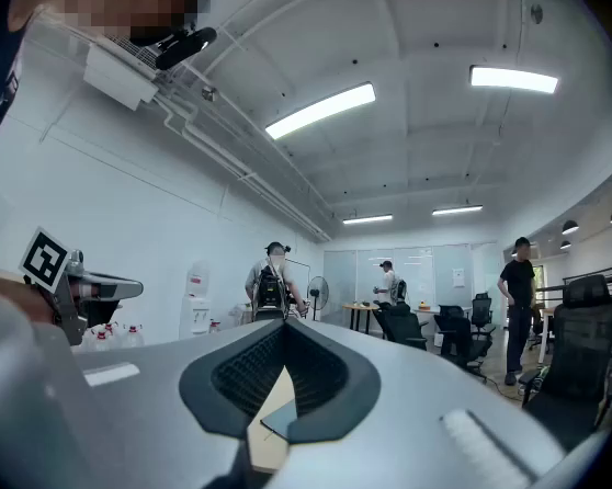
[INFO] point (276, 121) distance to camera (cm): 148.3
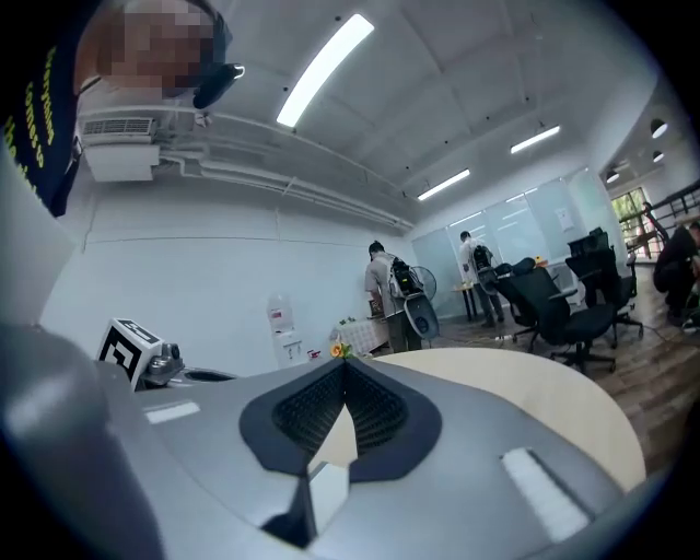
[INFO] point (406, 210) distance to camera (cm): 461.1
